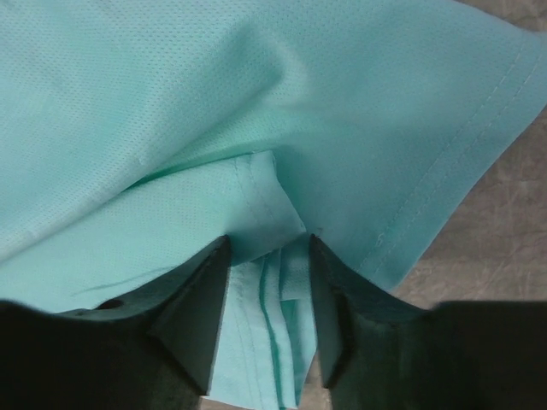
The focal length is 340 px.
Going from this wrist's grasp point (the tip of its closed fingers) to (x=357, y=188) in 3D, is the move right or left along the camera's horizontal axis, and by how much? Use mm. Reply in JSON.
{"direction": "right", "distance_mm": 37}

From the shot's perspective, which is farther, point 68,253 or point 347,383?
point 68,253

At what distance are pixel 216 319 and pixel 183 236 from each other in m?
0.043

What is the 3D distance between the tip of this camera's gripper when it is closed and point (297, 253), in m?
0.014

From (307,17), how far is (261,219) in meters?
0.074

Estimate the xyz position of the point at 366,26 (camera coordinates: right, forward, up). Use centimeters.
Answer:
(2.6, 10.2, 5.4)

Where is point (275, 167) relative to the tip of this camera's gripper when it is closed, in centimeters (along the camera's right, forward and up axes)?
(0.4, -1.8, 3.2)

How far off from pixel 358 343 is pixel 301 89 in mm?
84

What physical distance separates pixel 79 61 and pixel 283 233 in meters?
0.099

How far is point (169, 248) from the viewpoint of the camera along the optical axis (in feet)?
0.520

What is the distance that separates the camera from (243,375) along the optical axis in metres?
0.180

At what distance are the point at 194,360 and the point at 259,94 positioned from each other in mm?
88

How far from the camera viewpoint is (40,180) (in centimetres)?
14.2

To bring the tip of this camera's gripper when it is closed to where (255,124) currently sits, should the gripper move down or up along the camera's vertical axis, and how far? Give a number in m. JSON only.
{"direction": "up", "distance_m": 0.049}

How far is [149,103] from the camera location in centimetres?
11.1

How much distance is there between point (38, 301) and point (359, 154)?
0.193 meters

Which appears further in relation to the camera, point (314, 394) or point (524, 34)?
point (314, 394)

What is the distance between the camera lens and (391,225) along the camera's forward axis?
142mm

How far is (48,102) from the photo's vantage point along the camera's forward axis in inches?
5.19

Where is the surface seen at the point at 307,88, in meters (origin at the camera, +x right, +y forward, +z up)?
(0.009, 0.114, 0.039)

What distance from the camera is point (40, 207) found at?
0.139 m

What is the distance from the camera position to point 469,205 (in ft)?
0.450

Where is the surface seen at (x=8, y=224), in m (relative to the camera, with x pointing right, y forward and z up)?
(-0.118, 0.143, -0.009)

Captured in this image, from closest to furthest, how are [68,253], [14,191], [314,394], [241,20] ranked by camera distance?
[241,20] < [14,191] < [68,253] < [314,394]

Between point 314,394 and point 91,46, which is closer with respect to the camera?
point 91,46

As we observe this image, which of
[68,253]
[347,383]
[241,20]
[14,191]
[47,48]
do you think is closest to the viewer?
[347,383]

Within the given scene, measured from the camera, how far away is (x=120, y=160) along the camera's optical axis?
0.124 meters
